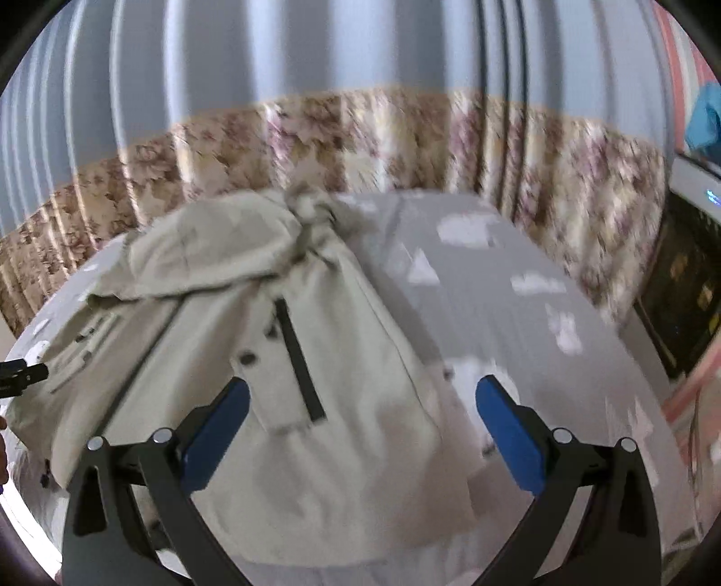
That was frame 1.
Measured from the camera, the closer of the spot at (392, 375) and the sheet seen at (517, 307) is the spot at (392, 375).
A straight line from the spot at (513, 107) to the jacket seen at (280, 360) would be seven hundred two millimetres long.
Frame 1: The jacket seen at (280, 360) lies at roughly two hundred ten millimetres from the camera.
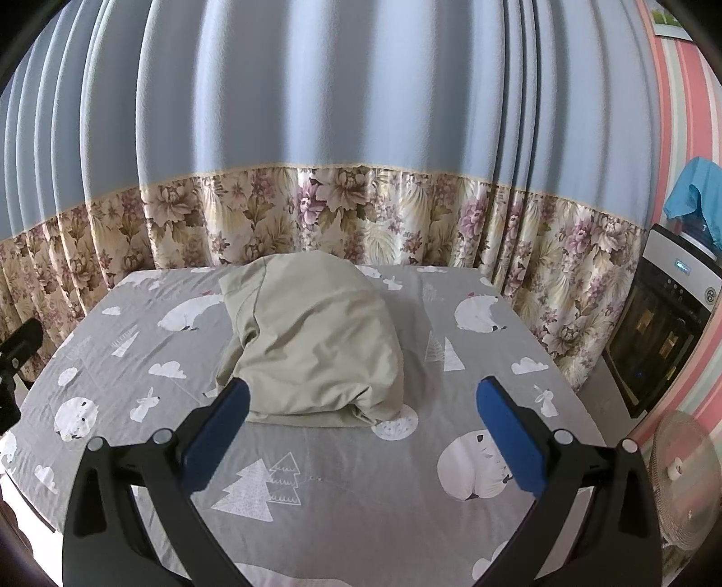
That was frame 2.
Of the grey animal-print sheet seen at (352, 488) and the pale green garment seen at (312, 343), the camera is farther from the pale green garment.
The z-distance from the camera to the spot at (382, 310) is three hundred seventy-six millimetres.
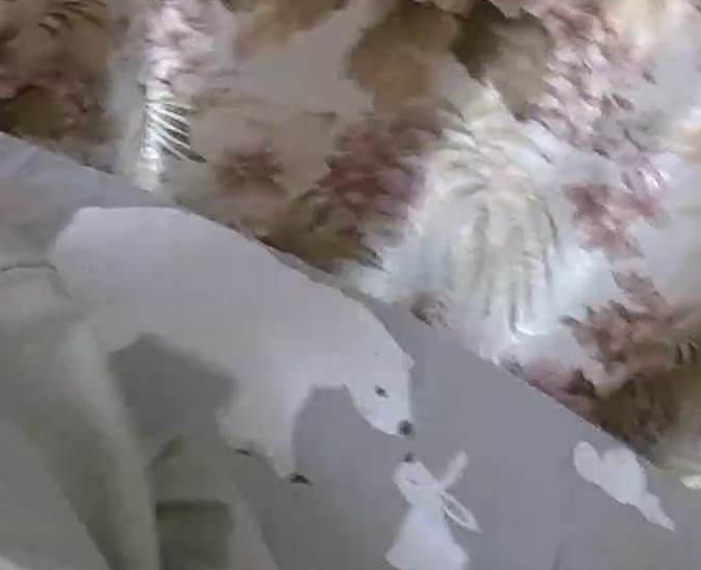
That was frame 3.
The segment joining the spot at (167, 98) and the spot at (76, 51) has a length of one hundred thirty-one millimetres.
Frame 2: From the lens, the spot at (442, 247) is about eight hundred three millimetres away.
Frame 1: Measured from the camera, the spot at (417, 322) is two hundred forty-three millimetres away.
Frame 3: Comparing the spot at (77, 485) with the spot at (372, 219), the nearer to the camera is the spot at (77, 485).
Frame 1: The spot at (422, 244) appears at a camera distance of three hundred sixty-four millimetres.
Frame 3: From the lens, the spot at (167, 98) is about three hundred thirty-seven millimetres away.
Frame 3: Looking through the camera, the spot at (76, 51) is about four hundred nine millimetres away.
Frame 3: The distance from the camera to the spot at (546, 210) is three hundred thirty-three millimetres.
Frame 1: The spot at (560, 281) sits two hundred seventy-nine millimetres from the camera.
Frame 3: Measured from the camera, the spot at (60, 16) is three hundred ninety millimetres away.
